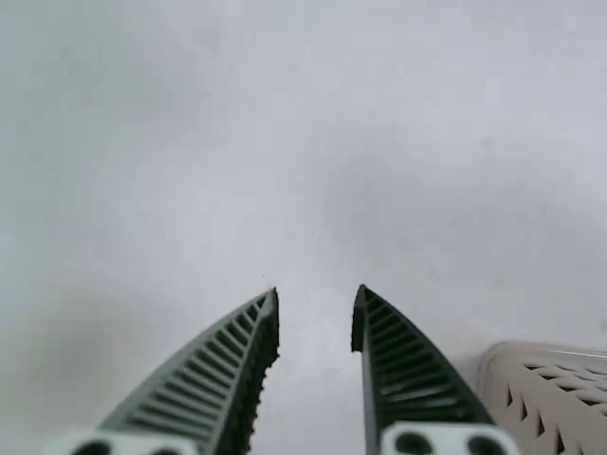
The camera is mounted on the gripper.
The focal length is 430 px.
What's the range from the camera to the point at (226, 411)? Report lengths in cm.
8.5
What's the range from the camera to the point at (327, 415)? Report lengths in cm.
25.7
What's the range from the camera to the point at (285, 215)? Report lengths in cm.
26.0
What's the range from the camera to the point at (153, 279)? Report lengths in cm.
26.0
